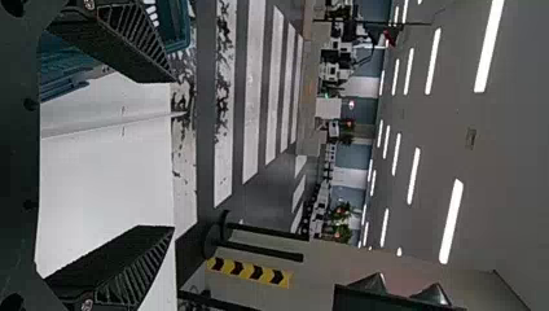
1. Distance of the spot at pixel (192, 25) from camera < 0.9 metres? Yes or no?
No.
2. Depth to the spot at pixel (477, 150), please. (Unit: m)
It's roughly 3.369 metres from the lens.
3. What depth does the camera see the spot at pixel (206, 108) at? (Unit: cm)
The spot at pixel (206, 108) sits about 230.3 centimetres away.
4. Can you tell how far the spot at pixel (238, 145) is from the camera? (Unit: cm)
Roughly 309.9 centimetres from the viewpoint.
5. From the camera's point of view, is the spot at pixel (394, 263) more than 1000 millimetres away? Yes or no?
Yes.
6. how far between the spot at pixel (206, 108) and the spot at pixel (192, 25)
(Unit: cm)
It comes to 62.8 centimetres.
